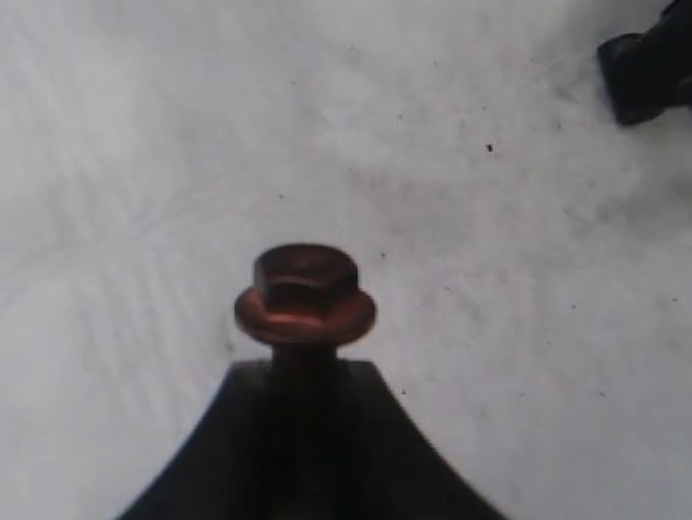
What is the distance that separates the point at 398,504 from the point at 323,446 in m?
0.030

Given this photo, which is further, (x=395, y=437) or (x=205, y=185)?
(x=205, y=185)

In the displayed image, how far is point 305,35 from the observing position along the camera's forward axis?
306mm

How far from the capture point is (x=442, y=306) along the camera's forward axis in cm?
29.7

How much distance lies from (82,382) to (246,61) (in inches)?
5.53

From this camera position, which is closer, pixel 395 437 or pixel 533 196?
pixel 395 437

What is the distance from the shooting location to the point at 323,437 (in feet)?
0.351

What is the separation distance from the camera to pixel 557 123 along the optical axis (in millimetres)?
317

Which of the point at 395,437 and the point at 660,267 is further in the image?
the point at 660,267

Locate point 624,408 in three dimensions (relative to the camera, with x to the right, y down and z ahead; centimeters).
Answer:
(10.6, 5.6, 30.2)

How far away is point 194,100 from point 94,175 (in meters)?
0.049

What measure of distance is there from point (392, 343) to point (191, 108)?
0.401 ft

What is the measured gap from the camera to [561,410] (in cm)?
29.8

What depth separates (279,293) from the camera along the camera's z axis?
0.103 meters

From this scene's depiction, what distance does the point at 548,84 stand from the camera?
12.58 inches

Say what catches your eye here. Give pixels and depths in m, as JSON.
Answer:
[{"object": "copper-coloured hex bolt", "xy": [305, 305], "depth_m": 0.103}]

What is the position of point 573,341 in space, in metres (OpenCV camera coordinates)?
(0.088, 0.031, 0.303)

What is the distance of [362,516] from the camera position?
3.29 inches
